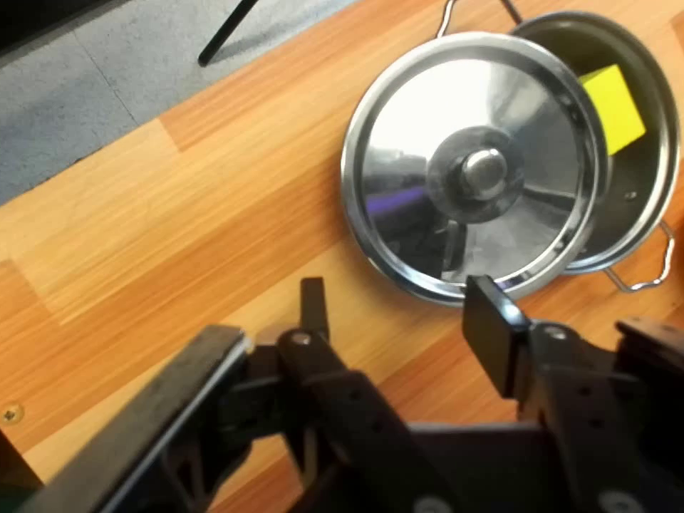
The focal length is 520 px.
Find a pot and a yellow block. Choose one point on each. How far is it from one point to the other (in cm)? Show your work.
Pot: at (660, 121), depth ≈ 20.8 cm
Yellow block: at (618, 110), depth ≈ 20.4 cm
Difference across the image ≈ 1.9 cm
Depth difference = 20.8 - 20.4 = 0.4 cm
Distance = sqrt(difference across the image^2 + depth difference^2) = sqrt(1.9^2 + 0.4^2) = 1.9 cm
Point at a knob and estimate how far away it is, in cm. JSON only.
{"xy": [484, 170], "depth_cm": 19.0}
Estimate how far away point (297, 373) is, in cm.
11.1
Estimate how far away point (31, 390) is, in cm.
18.8
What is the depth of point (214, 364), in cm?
11.5
